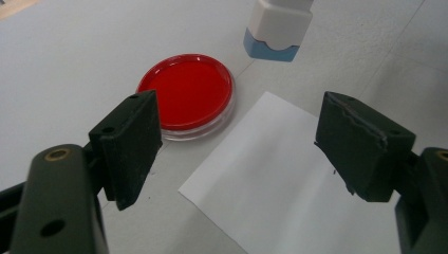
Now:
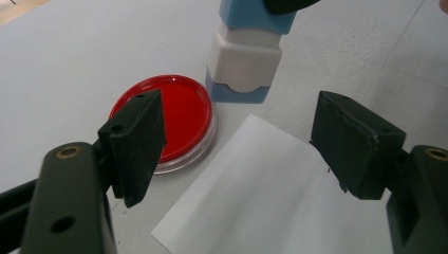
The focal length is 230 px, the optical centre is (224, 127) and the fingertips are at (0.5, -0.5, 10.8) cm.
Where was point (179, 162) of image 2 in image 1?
[202, 129]
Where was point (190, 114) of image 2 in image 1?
[212, 88]
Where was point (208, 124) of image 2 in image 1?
[229, 98]
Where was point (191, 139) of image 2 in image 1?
[213, 110]
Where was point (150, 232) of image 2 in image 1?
[177, 189]
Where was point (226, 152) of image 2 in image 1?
[244, 124]
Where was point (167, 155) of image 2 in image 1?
[191, 122]
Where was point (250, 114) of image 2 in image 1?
[266, 92]
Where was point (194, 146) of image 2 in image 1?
[217, 116]
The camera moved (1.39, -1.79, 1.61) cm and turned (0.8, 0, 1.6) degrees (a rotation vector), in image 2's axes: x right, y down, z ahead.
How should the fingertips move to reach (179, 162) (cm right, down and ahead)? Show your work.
Match in image 1: (202, 129)
Lens distortion: small
Without the rotation = (202, 129) rotated by (-0.8, 0, -1.6) degrees = (202, 133)
Disparity in y = 133 - 162 = -29 px
Pixels from centre = 133 - 127 = 6 px
Depth = (focal length * move down - pixels from centre * move ahead) / disparity = (230 * (-1.79) - 6 * 1.61) / (-29) = (-411.7 - 9.66) / (-29) = -421.36 / (-29) = 14.5 cm
Right of the camera = (x - centre x) * depth / focal length = (179 - 224) * 14.5 / 230 = -2.8 cm
Down from the camera = (y - centre y) * depth / focal length = (162 - 127) * 14.5 / 230 = 2.2 cm
Offset = (right, down, depth) - fingertips = (-2.8, 2.2, 14.5) - (0.5, -0.5, 10.8) = (-3.3, 2.7, 3.7) cm
Is that point where the fingertips would close? no
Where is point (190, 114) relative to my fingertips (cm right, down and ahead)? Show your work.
Match in image 1: (212, 88)
Lens distortion: small
Without the rotation = (212, 88) rotated by (-0.8, 0, -1.6) degrees = (211, 92)
Disparity in y = 92 - 114 = -22 px
Pixels from centre = 92 - 127 = -35 px
Depth = (focal length * move down - pixels from centre * move ahead) / disparity = (230 * (-1.79) - (-35) * 1.61) / (-22) = (-411.7 - (-56.35)) / (-22) = -355.35 / (-22) = 16.2 cm
Right of the camera = (x - centre x) * depth / focal length = (190 - 224) * 16.2 / 230 = -2.4 cm
Down from the camera = (y - centre y) * depth / focal length = (114 - 127) * 16.2 / 230 = -0.9 cm
Offset = (right, down, depth) - fingertips = (-2.4, -0.9, 16.2) - (0.5, -0.5, 10.8) = (-2.9, -0.4, 5.4) cm
Is that point where the fingertips would close? no
